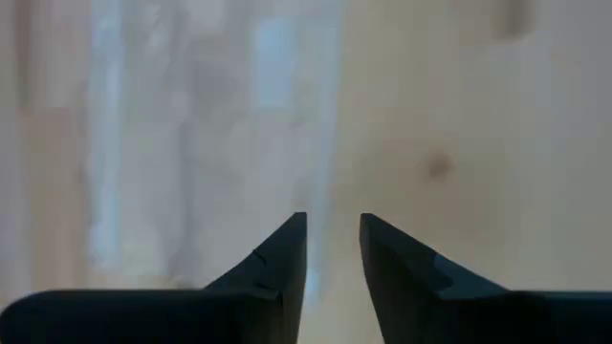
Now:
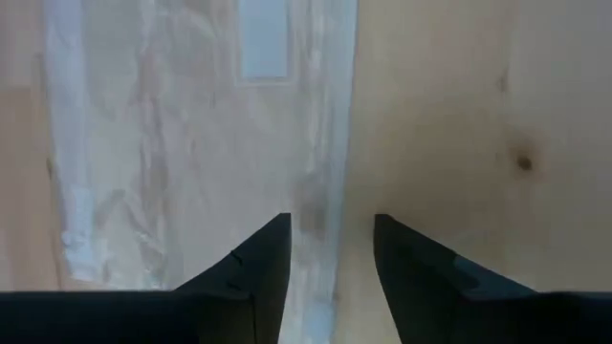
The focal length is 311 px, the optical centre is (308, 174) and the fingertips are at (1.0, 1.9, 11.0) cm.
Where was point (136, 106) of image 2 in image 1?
[166, 128]
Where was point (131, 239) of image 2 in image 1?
[153, 235]
